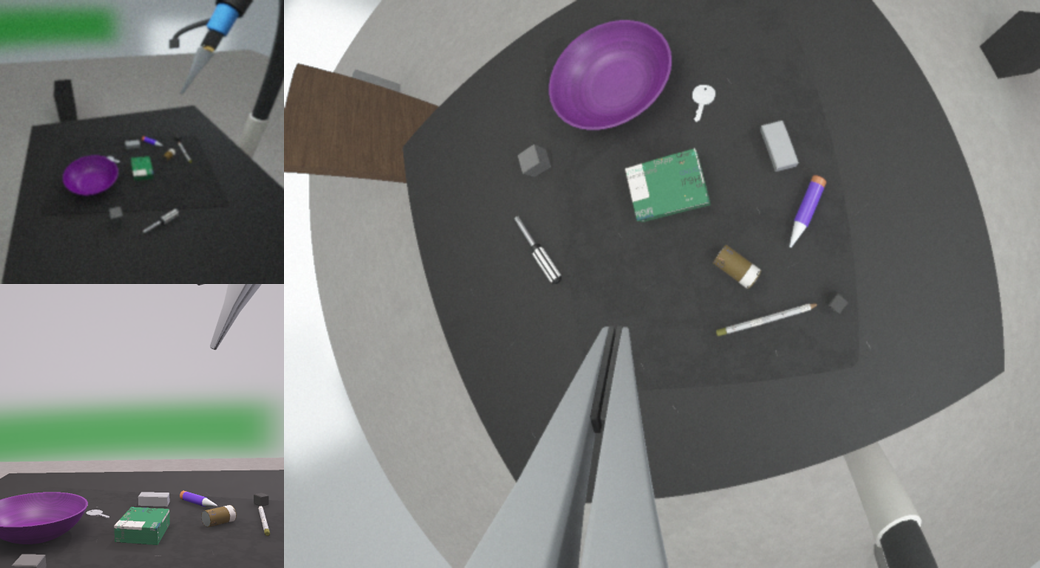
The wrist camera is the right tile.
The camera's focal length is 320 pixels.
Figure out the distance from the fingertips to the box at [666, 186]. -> Around 26.9cm, I'd say.
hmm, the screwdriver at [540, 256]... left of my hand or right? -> Pretty sure it's left.
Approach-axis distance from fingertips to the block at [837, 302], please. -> That'd be 18.3cm.
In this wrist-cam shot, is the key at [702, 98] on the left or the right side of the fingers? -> The answer is right.
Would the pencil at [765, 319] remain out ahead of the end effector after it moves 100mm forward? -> Yes
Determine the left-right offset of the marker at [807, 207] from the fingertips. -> It comes to 17.7cm to the right.
